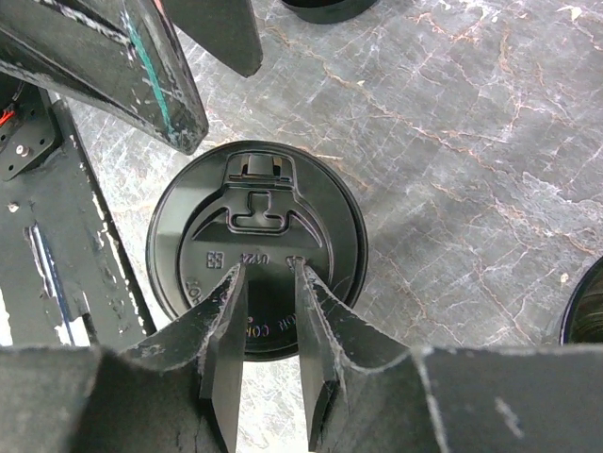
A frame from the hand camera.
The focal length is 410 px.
<question>How far from the camera would you say point (259, 57) is, in cm? Reply in plain English.</question>
<answer>From the lens, point (259, 57) is about 18.9 centimeters away.</answer>
<question>Please determine whether point (365, 124) is closer to the camera than point (11, 46).</question>
<answer>nope</answer>
<question>How far away from the viewer does point (327, 278) sit, in cm? Reply in plain English.</question>
<answer>Measured from the camera, point (327, 278) is 15.3 centimeters away.</answer>
<question>Say the depth of point (428, 125). Answer in cm. Reply in plain English.</question>
<answer>By my estimate, point (428, 125) is 26.0 centimeters from the camera.</answer>
<question>Find the distance between point (127, 120) and point (259, 57). Answer in cm. Reply in plain English.</question>
<answer>Point (127, 120) and point (259, 57) sit about 8.6 centimeters from each other.</answer>
